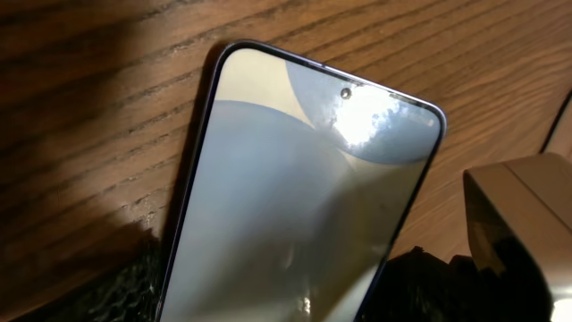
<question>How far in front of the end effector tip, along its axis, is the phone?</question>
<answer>18 millimeters</answer>
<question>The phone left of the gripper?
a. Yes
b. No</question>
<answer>b. No</answer>
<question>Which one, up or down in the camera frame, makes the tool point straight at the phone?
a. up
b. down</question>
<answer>a. up</answer>
